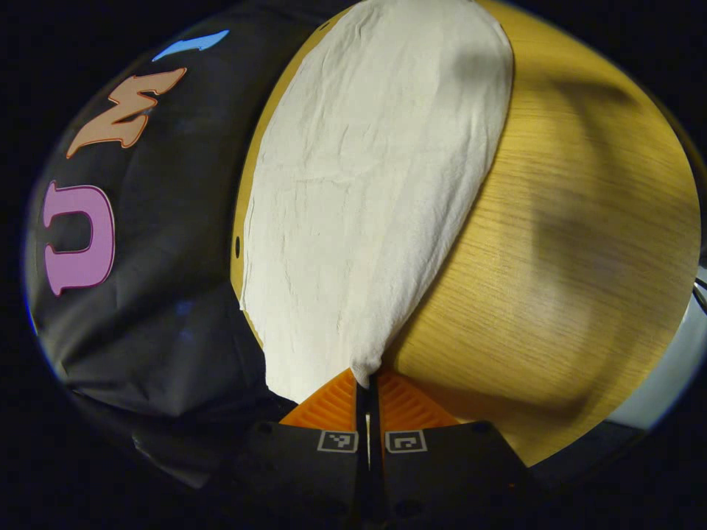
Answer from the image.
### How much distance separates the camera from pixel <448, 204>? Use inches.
3.4

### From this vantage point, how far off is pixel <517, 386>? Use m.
0.067

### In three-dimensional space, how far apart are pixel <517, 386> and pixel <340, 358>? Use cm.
12.0

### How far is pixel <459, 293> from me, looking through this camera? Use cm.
9.1

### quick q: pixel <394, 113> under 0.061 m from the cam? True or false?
false

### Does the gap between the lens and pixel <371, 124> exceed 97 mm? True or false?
true

